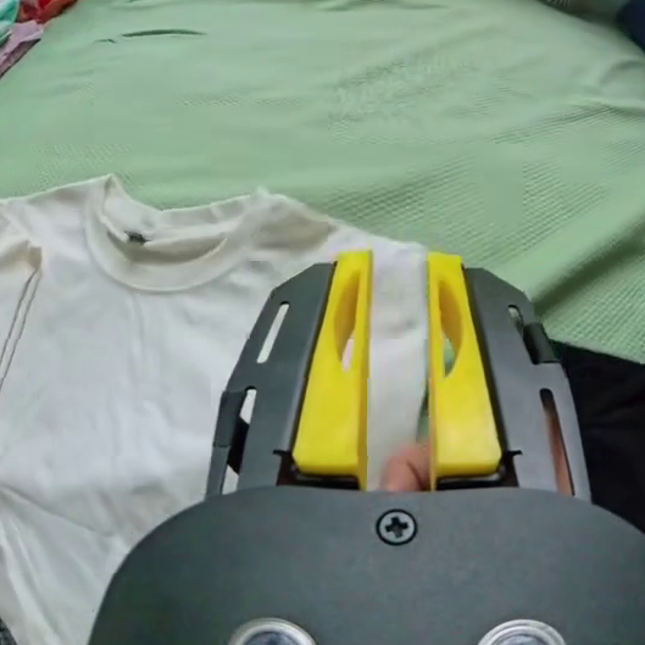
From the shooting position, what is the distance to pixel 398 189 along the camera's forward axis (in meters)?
0.281

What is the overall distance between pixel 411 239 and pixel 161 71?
0.415 meters

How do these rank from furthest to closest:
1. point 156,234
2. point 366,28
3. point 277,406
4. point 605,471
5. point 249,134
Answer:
1. point 366,28
2. point 249,134
3. point 156,234
4. point 605,471
5. point 277,406

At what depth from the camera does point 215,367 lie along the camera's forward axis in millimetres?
246

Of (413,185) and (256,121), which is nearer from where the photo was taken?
(413,185)

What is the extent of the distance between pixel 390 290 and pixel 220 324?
0.131m

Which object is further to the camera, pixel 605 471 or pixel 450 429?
pixel 605 471

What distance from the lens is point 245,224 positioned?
275 millimetres

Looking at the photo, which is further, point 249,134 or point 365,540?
point 249,134

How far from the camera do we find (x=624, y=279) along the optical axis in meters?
0.240

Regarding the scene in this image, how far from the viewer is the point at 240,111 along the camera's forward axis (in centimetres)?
32.7

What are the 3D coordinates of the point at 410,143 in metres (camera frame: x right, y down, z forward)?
(0.083, -0.181, 0.303)

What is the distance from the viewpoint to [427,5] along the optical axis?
1.469 ft

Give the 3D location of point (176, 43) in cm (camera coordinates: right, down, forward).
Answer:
(-25.5, -40.1, 39.4)

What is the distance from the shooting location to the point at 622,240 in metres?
0.238

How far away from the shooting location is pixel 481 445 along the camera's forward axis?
6.1 centimetres

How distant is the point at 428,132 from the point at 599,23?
944 mm

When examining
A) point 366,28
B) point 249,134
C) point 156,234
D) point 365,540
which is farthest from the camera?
point 366,28

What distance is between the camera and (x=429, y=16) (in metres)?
0.430

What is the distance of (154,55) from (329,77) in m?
0.282

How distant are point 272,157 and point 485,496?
320 millimetres

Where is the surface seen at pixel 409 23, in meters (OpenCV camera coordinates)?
(0.118, -0.502, 0.418)

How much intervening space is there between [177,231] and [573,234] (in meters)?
0.354
